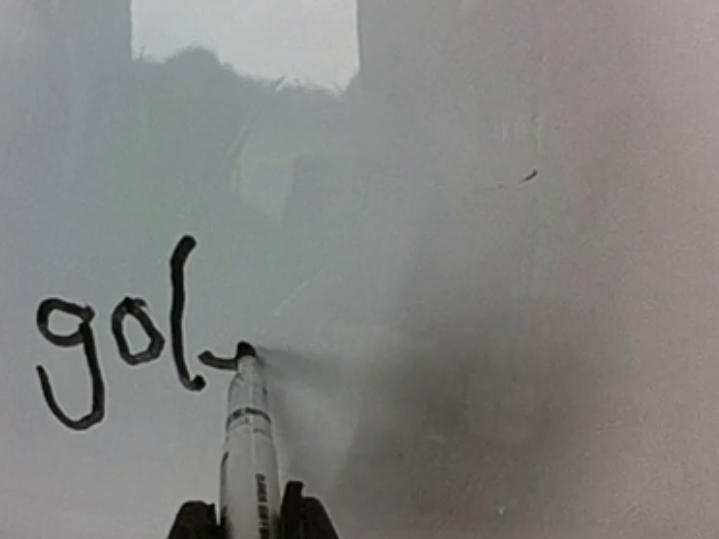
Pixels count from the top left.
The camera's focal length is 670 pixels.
> How far away does the point at (x=192, y=271) sit from the point where this was shot?
A) 14.0 centimeters
B) 25.2 centimeters
A
> Given the white marker near (x=246, y=472) and the point at (x=636, y=362), return the one closer to the camera.
A) the white marker near (x=246, y=472)
B) the point at (x=636, y=362)
A
> How far off is the point at (x=261, y=118) from the white marker near (x=246, y=472)?
A) 15.1 centimeters
B) 6.7 centimeters
C) 4.4 centimeters
D) 10.0 centimeters
B
